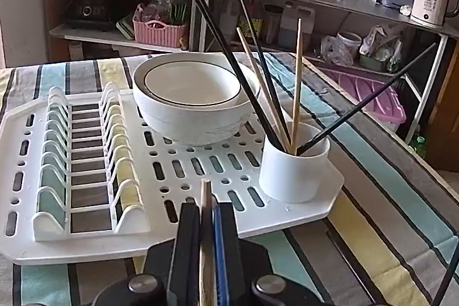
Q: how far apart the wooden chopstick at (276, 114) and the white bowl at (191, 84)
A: 13.6 centimetres
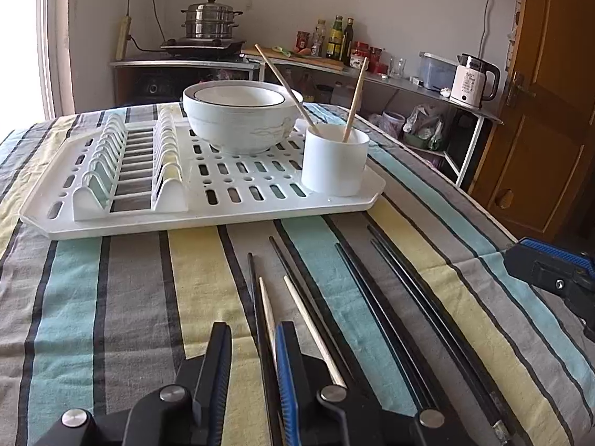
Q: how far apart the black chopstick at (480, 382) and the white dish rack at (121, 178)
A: 39.6 centimetres
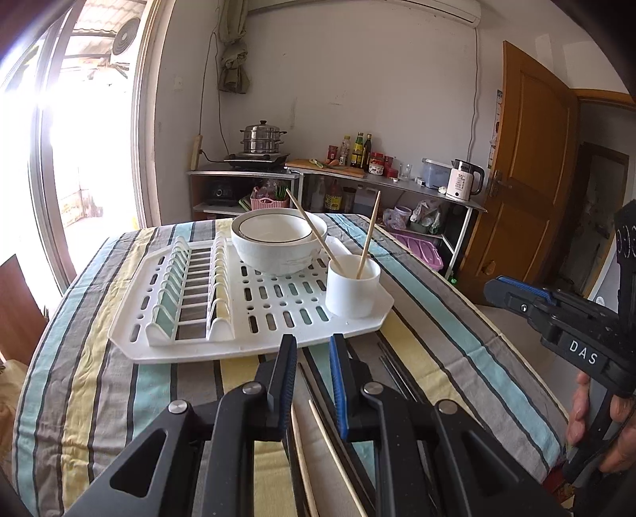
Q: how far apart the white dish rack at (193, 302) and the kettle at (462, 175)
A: 139.4 centimetres
